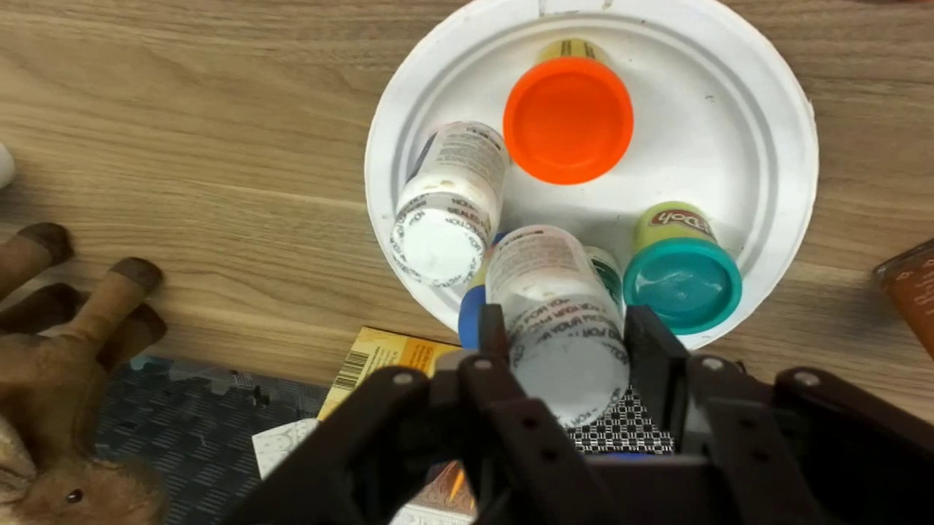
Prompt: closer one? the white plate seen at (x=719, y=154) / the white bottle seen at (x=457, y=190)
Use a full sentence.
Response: Depth-wise, of the white plate seen at (x=719, y=154) and the white bottle seen at (x=457, y=190), the nearer is the white bottle.

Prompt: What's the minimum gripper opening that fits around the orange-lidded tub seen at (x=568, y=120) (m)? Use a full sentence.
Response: To fit around the orange-lidded tub seen at (x=568, y=120), the fingers should spread 0.051 m.

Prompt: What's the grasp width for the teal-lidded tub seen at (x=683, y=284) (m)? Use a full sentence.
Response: The span of the teal-lidded tub seen at (x=683, y=284) from edge to edge is 0.047 m.

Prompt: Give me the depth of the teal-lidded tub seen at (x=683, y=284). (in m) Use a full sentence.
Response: The estimated depth of the teal-lidded tub seen at (x=683, y=284) from the camera is 0.241 m.

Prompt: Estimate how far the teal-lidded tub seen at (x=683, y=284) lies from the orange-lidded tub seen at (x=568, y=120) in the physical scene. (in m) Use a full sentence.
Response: The segment joining the orange-lidded tub seen at (x=568, y=120) and the teal-lidded tub seen at (x=683, y=284) has a length of 0.092 m.

